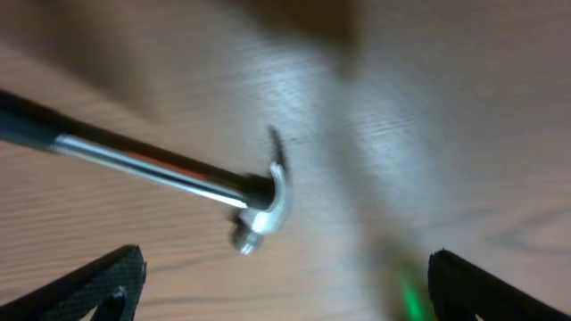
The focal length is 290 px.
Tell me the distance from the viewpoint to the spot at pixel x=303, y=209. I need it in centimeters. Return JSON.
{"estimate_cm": 16.3}
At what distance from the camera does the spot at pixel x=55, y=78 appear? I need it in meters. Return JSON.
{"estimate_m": 0.110}
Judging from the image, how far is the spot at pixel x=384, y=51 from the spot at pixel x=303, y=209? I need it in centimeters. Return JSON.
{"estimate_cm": 9.2}
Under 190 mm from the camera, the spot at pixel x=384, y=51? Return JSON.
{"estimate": true}
